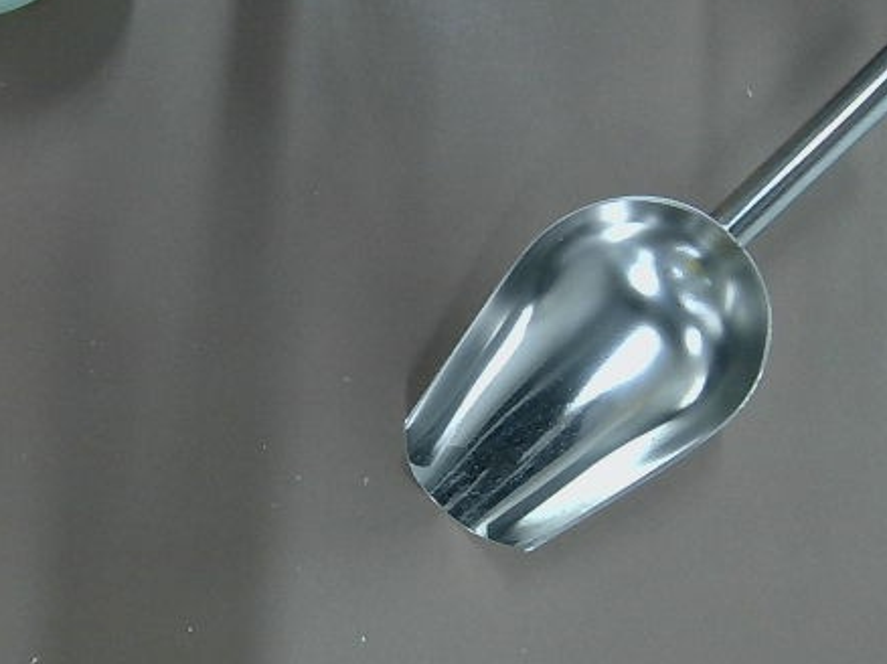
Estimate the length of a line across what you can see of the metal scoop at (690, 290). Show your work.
True size ≈ 8.4 cm
Edges: (629, 196), (754, 389)
Size in the image = √((754 − 629)² + (389 − 196)²) = 230 px
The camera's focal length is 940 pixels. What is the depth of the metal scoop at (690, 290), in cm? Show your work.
Distance from the camera = focal length × true size / size in the image = 940 × 8.4 / 230 = 34.3 cm
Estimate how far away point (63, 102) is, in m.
0.389
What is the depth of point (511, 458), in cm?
36.4
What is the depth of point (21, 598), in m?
0.380
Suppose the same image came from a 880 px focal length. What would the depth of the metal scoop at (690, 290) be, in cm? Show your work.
Distance from the camera = focal length × true size / size in the image = 880 × 8.4 / 230 = 32.1 cm
